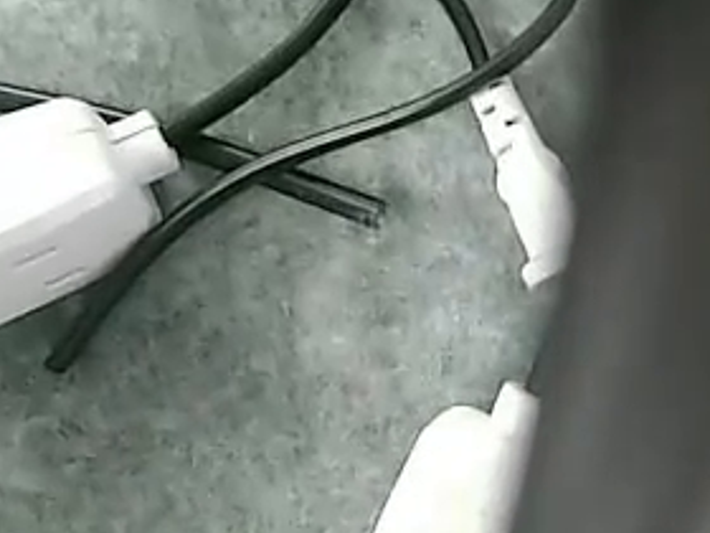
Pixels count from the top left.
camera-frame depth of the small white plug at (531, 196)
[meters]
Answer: Around 0.181m.
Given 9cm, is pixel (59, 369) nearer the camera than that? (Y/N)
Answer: N.
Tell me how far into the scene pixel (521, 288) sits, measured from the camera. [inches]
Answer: Around 7.5in.
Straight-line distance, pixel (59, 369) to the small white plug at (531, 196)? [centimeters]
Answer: Around 8.9cm.
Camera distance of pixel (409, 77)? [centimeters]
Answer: Around 19.8cm.
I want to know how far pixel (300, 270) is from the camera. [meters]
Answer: Around 0.202m.
